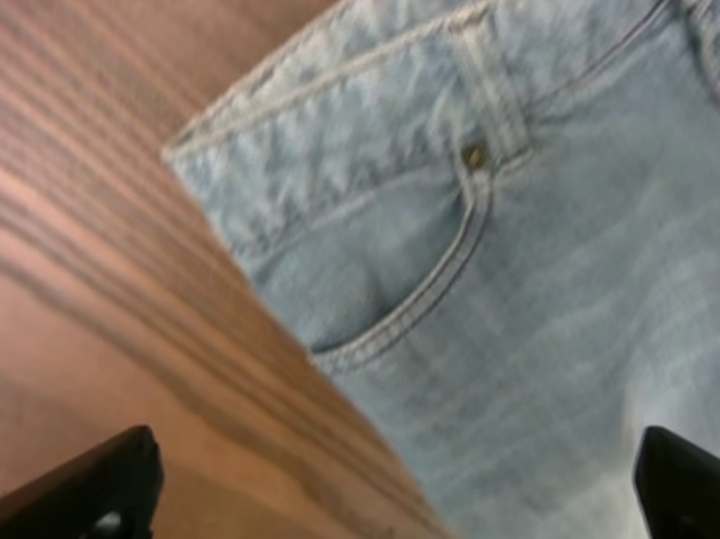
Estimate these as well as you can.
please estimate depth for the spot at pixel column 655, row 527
8.4 cm
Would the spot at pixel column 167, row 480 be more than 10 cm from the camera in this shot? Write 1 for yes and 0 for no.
1
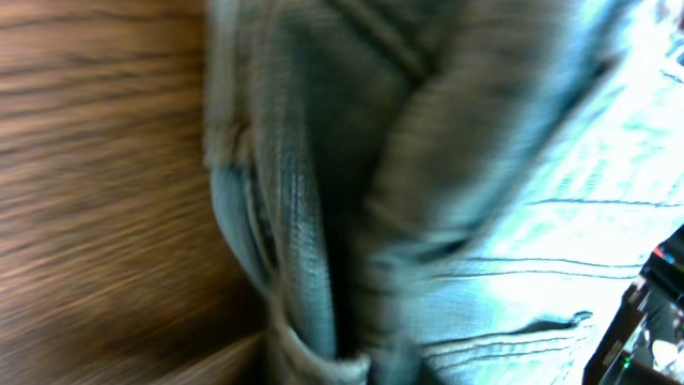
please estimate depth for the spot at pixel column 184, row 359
8.7 cm
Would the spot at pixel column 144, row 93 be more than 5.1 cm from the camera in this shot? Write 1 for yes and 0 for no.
1
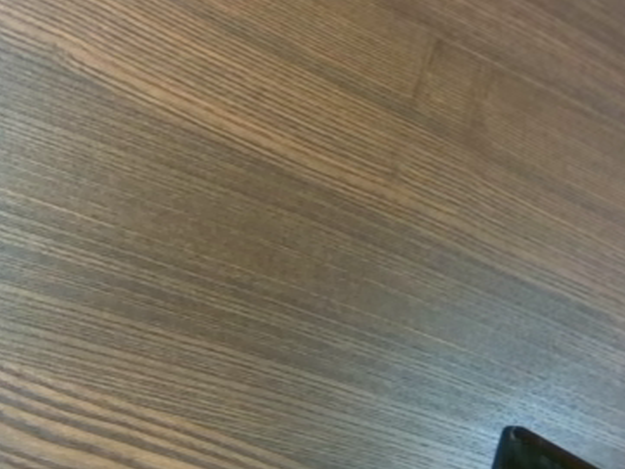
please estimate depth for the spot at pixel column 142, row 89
23.5 cm
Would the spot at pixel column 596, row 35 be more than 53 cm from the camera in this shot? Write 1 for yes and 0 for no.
0
